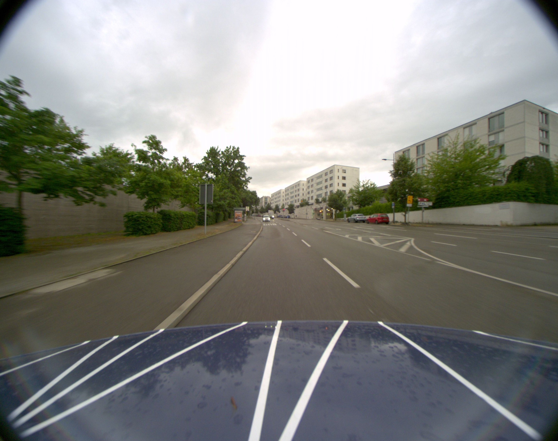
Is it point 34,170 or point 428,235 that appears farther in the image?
point 428,235

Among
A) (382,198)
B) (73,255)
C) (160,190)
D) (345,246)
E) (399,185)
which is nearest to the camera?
(73,255)

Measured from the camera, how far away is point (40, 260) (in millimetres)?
6817

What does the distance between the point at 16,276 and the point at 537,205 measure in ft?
115

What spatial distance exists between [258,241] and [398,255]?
28.4ft

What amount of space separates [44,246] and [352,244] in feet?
51.7

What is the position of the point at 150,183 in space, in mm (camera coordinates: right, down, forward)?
(-9245, -2790, 13930)

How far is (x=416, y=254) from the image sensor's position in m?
8.10

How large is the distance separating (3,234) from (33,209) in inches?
248

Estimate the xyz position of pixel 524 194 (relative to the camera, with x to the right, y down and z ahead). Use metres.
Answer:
(23.62, -2.73, 18.91)

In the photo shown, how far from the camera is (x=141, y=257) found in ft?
24.7

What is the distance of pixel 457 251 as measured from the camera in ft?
28.2

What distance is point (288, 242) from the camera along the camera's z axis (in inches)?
521

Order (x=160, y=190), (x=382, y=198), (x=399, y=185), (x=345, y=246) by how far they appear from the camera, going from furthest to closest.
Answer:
(x=382, y=198) > (x=399, y=185) > (x=160, y=190) > (x=345, y=246)

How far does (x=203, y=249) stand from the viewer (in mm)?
9857

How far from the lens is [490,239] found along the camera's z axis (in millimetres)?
11726

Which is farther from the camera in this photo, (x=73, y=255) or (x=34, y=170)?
(x=73, y=255)

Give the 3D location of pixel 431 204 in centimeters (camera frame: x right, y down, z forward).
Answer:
(1706, -211, 2208)

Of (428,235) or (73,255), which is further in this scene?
(428,235)

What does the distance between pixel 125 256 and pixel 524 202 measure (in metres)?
31.7

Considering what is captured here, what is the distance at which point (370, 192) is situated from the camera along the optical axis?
46654mm

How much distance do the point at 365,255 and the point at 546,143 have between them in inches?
2946

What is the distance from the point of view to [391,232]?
17809 mm
